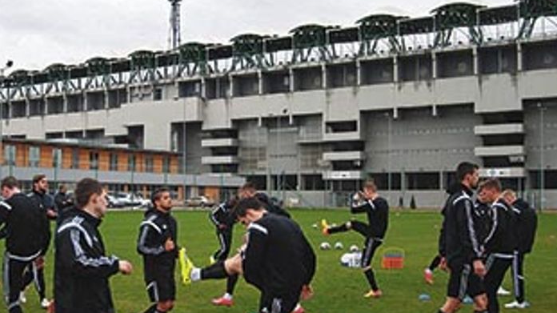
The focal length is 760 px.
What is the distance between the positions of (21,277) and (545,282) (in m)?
12.5

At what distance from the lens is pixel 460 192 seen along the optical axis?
1046 centimetres

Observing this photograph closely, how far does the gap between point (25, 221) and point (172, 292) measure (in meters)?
2.39

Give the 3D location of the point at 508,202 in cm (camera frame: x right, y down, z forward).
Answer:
(391, 78, 1376)

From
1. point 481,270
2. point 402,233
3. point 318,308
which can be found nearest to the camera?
point 481,270

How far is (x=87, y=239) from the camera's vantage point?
6.17 m

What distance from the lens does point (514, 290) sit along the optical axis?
14.6 m

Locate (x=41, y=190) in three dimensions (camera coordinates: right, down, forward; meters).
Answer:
(-3.98, 0.58, 12.49)

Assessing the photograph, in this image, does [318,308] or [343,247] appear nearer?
[318,308]

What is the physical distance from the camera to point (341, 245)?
92.3ft

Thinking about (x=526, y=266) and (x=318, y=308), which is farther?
(x=526, y=266)

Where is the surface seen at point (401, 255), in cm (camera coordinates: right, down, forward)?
(322, 264, 2096)

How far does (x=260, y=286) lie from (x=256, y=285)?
87mm

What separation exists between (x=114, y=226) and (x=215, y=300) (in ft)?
92.6

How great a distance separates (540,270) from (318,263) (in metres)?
5.70

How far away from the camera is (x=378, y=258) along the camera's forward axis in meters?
23.9

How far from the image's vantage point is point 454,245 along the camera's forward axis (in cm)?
1005

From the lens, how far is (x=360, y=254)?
21.7 metres

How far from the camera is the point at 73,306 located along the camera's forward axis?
242 inches

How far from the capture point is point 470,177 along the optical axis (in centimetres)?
1054

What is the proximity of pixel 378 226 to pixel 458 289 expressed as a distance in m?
5.12

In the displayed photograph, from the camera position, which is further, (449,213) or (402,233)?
(402,233)

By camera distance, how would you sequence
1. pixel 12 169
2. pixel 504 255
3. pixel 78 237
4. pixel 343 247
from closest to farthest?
pixel 78 237
pixel 504 255
pixel 343 247
pixel 12 169
